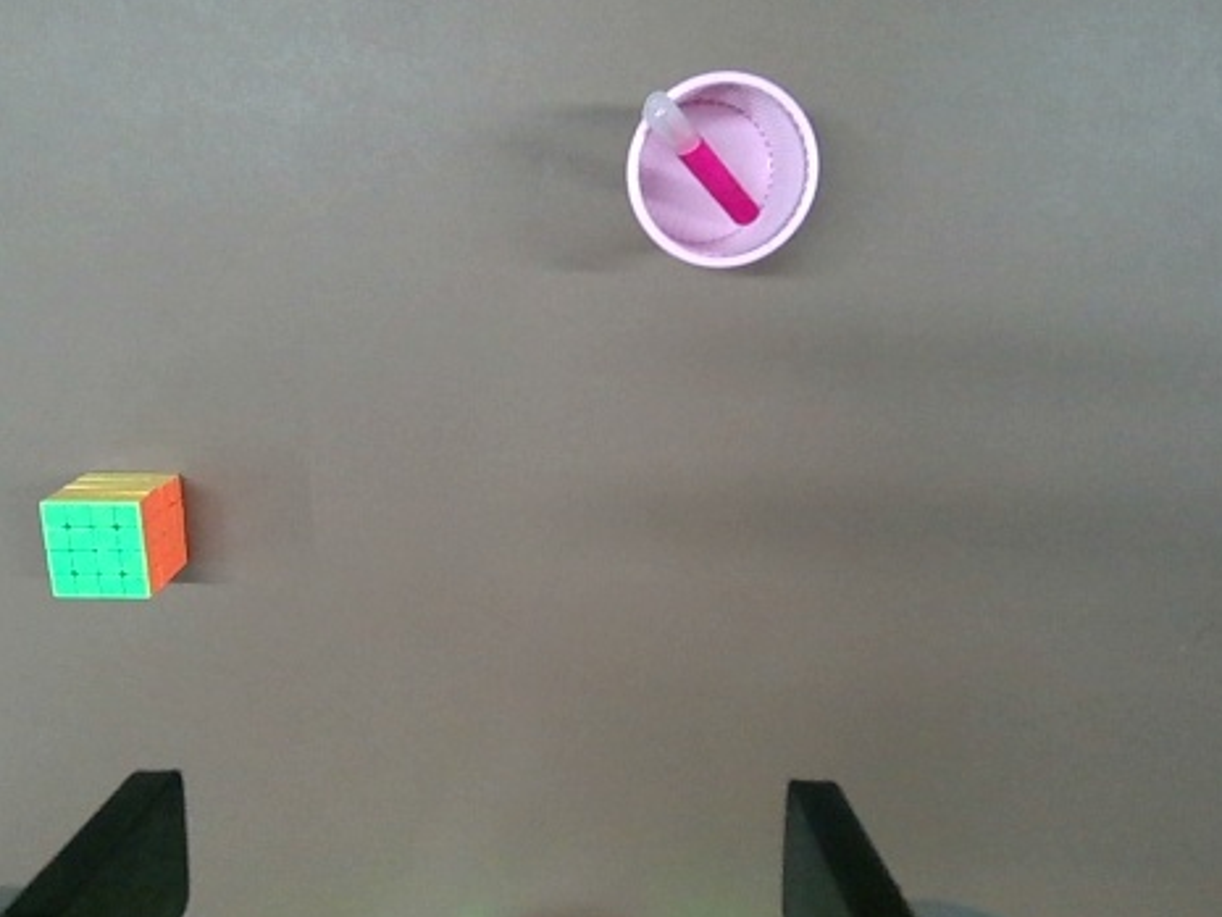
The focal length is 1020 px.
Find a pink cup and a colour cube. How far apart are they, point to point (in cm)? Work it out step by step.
Pink cup: at (684, 208), depth ≈ 57.0 cm
Colour cube: at (111, 524), depth ≈ 57.8 cm
Offset across the image ≈ 37.0 cm
Depth offset = 57.8 - 57.0 = 0.8 cm
Distance = sqrt(offset across the image^2 + depth offset^2) = sqrt(37.0^2 + 0.8^2) = 37.0 cm
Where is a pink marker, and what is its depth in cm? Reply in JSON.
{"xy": [666, 122], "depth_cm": 45.9}
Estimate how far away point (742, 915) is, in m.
0.69
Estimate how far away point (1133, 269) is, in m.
0.58
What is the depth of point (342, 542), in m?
0.64
